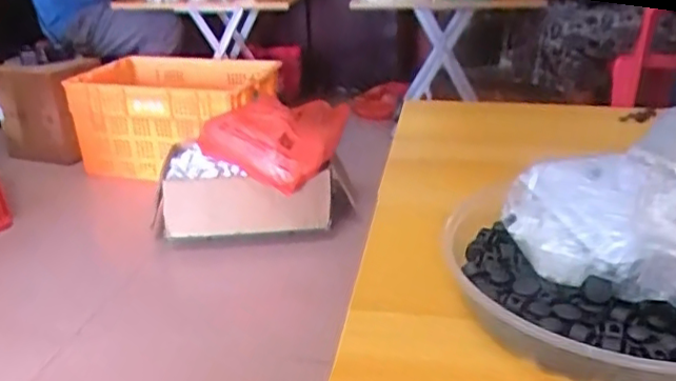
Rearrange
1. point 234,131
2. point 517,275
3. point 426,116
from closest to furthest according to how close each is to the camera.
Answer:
point 517,275, point 426,116, point 234,131

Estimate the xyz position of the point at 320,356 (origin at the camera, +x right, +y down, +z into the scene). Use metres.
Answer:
(-0.040, 0.380, 1.506)

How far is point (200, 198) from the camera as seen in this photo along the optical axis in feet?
5.04

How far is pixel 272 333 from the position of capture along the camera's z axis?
1639mm

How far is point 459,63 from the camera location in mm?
1961

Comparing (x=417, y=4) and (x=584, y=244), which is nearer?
(x=584, y=244)

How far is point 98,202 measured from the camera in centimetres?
185.0

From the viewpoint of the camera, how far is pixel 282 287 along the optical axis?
1636 millimetres

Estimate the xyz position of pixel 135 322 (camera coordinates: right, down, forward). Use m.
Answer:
(-0.547, 0.356, 1.773)

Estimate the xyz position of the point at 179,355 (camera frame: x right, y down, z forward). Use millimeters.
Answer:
(-415, 432, 1722)

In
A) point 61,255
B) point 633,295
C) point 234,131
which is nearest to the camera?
point 633,295

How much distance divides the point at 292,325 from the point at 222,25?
36.55 inches

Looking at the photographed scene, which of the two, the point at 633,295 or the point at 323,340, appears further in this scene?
the point at 323,340

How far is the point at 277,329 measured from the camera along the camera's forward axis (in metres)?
1.63

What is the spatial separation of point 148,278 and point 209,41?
71.1cm

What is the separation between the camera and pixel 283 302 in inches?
64.30

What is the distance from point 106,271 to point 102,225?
12.7cm

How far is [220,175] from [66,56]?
2.487ft

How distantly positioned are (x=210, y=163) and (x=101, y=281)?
1.814 feet

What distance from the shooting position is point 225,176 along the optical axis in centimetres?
153.2

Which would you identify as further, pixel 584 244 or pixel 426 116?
pixel 426 116

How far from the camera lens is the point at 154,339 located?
1.75m

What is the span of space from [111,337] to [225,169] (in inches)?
24.69
